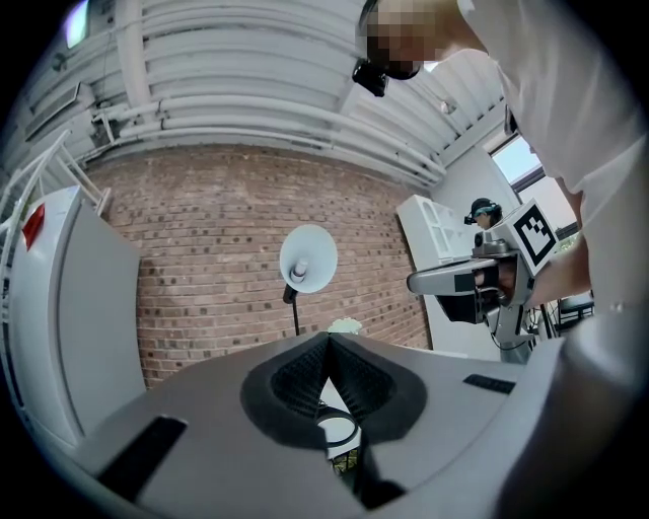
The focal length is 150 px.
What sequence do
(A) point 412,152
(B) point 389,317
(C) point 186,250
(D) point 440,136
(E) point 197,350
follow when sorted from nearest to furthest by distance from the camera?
(E) point 197,350 < (C) point 186,250 < (B) point 389,317 < (A) point 412,152 < (D) point 440,136

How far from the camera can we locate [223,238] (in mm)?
837

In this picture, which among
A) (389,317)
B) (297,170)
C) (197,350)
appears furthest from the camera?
(297,170)

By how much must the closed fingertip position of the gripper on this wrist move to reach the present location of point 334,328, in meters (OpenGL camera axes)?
(0.028, -0.223, -0.452)

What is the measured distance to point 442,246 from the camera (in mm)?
1218

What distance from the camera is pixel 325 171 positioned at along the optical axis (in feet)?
4.510

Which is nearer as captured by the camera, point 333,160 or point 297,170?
point 297,170

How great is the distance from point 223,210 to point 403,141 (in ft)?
7.782

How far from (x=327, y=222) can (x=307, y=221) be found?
0.158 metres

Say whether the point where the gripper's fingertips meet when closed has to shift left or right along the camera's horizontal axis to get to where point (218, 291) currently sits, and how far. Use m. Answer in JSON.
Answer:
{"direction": "left", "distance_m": 0.597}

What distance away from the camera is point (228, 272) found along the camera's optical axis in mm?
795

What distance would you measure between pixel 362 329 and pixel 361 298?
22.4 cm

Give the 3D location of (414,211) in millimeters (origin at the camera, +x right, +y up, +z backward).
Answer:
(856, 446, -1312)

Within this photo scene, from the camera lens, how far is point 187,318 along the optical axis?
2.051 ft

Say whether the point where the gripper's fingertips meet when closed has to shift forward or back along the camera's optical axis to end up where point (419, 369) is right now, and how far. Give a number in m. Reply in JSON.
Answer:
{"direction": "back", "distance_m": 0.060}

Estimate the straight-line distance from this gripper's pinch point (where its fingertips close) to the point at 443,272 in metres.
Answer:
0.136

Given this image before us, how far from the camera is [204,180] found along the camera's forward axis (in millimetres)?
880

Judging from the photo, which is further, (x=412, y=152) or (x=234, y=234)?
(x=412, y=152)

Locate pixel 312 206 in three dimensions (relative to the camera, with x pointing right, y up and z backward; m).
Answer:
(-0.094, 0.410, -1.174)

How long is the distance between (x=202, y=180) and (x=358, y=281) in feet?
4.534

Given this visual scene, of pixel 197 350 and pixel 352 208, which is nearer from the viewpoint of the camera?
pixel 197 350

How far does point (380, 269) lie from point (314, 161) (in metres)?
1.203

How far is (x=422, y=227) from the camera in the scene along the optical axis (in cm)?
125.1

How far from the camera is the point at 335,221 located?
1.213m

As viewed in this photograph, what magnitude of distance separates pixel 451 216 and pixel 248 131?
2.412 m

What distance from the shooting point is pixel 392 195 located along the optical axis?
1721mm

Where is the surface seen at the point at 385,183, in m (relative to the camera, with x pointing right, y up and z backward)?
(0.771, 0.936, -1.751)
